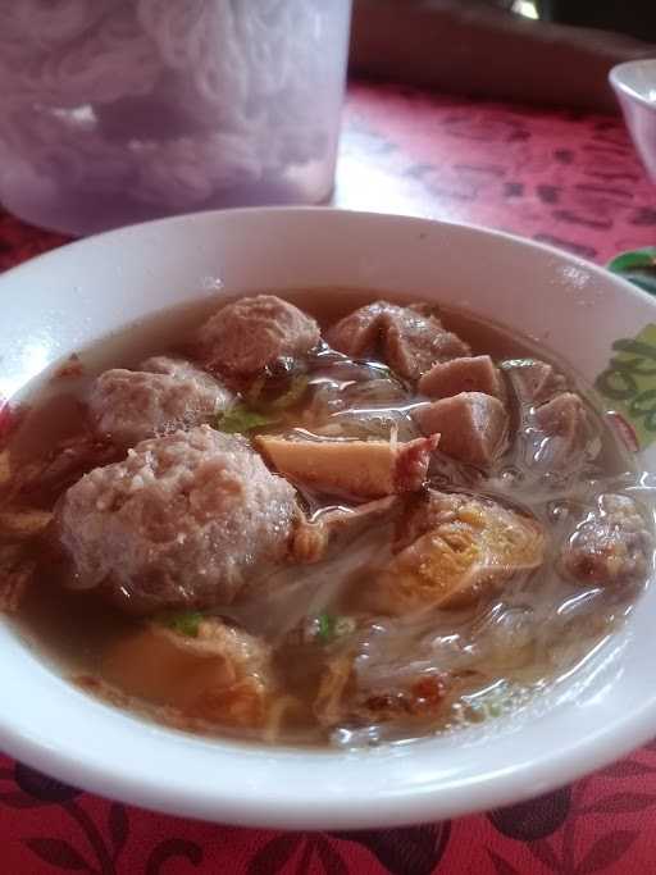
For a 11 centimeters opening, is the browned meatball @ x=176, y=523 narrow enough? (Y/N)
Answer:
Y
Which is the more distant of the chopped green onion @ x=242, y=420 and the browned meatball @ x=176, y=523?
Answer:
the chopped green onion
